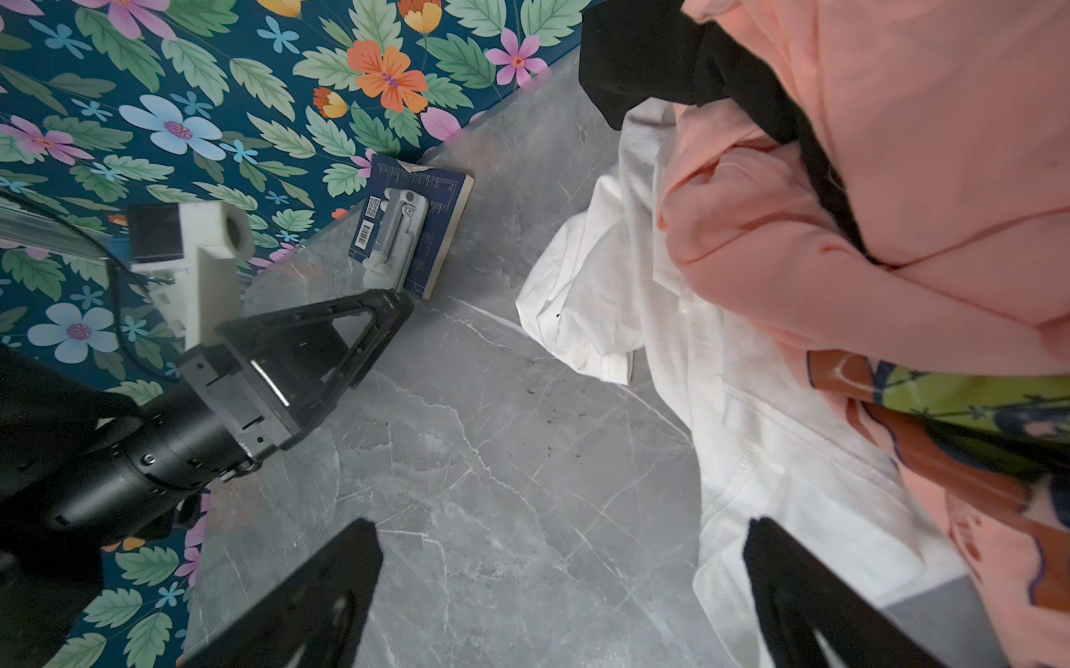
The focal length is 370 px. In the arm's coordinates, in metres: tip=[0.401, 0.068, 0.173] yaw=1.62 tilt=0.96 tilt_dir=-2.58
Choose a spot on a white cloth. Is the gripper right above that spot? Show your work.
White cloth: pixel (607, 300)
Where the gripper would land: (701, 493)
Gap right in the picture ≈ -0.030 m
Gap up in the picture ≈ 0.099 m
Picture right, in the arm's axes = (cos(yaw), sin(yaw)) = (cos(1.62), sin(1.62)) = (-0.049, 0.999)
Picture up, in the arm's axes = (-sin(yaw), cos(yaw)) = (-0.999, -0.049)
Move = gap right × picture right + gap up × picture up = -0.030 × (-0.049, 0.999) + 0.099 × (-0.999, -0.049) = (-0.097, -0.035) m
Target = tip + move = (0.401, 0.068) + (-0.097, -0.035) = (0.304, 0.033) m
Distance to move = √((-0.097)² + (-0.035)²) = 0.103 m
Lined up (within 0.02 m)? 0.103 ≥ 0.02, so no
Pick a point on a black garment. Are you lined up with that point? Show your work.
Black garment: pixel (648, 54)
Where the gripper would land: (701, 493)
Gap right in the picture ≈ 0.020 m (measured in the arm's xy plane; from this camera angle, the point appears left of the landing spot)
Gap up in the picture ≈ 0.196 m
Picture right, in the arm's axes = (cos(yaw), sin(yaw)) = (cos(1.62), sin(1.62)) = (-0.049, 0.999)
Picture up, in the arm's axes = (-sin(yaw), cos(yaw)) = (-0.999, -0.049)
Move = gap right × picture right + gap up × picture up = 0.020 × (-0.049, 0.999) + 0.196 × (-0.999, -0.049) = (-0.197, 0.010) m
Target = tip + move = (0.401, 0.068) + (-0.197, 0.010) = (0.204, 0.078) m
Distance to move = √((-0.197)² + 0.010²) = 0.197 m
Lined up (within 0.02 m)? 0.197 ≥ 0.02, so no
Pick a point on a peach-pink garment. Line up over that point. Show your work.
Peach-pink garment: pixel (930, 93)
Where the gripper would land: (701, 493)
Gap right in the picture ≈ 0.106 m
Gap up in the picture ≈ 0.117 m
Picture right, in the arm's axes = (cos(yaw), sin(yaw)) = (cos(1.62), sin(1.62)) = (-0.049, 0.999)
Picture up, in the arm's axes = (-sin(yaw), cos(yaw)) = (-0.999, -0.049)
Move = gap right × picture right + gap up × picture up = 0.106 × (-0.049, 0.999) + 0.117 × (-0.999, -0.049) = (-0.122, 0.100) m
Target = tip + move = (0.401, 0.068) + (-0.122, 0.100) = (0.279, 0.168) m
Distance to move = √((-0.122)² + 0.100²) = 0.158 m
Lined up to begin with (within 0.02 m)? 0.158 ≥ 0.02, so no
